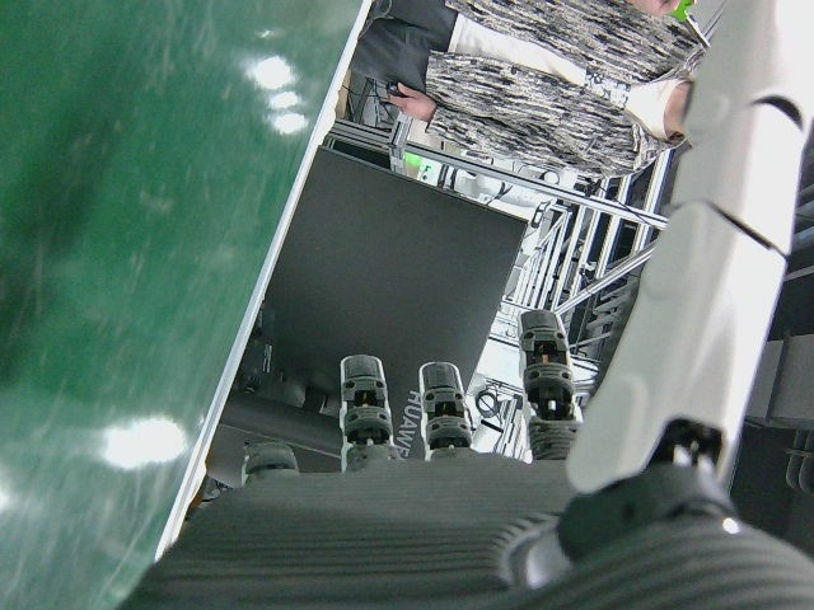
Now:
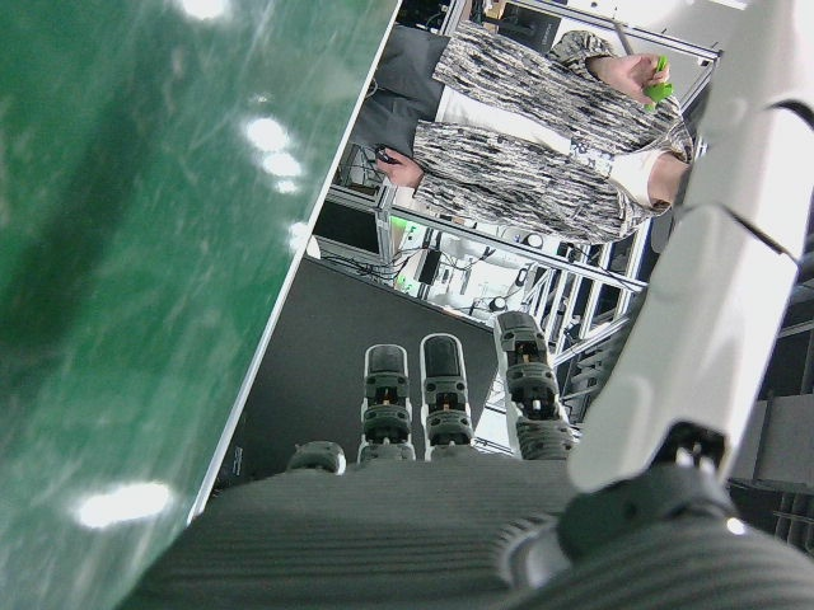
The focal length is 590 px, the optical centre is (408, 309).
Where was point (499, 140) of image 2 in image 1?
[512, 71]
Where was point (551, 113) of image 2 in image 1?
[566, 42]
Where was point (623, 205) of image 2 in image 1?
[638, 137]
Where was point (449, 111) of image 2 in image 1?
[462, 40]
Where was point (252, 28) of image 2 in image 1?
out of view
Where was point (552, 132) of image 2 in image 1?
[567, 62]
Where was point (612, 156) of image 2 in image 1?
[628, 87]
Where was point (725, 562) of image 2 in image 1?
on the gripper
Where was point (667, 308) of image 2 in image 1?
on the gripper
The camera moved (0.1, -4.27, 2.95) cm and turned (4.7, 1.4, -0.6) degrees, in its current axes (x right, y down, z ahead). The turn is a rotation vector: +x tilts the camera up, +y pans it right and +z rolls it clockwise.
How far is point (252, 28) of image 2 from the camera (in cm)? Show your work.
In image 1: out of view, so can't triangulate
Depth by eye ≈ 16.6 cm
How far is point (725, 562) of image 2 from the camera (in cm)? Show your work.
In image 1: it moves with the camera, so can't triangulate
Depth by eye ≈ 7.1 cm
